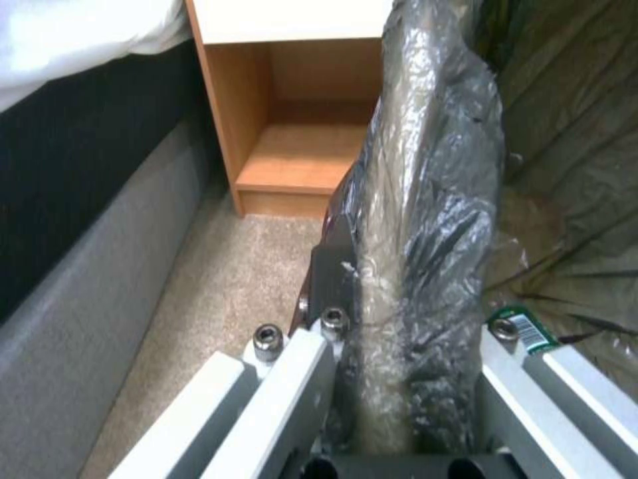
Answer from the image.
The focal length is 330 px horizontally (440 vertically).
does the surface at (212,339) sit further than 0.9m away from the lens No
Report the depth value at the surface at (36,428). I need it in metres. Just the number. 0.323
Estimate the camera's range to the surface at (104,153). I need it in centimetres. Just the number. 38.9
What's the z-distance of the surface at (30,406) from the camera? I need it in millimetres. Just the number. 317
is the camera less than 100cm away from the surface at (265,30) Yes
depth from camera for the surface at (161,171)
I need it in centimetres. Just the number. 51.3
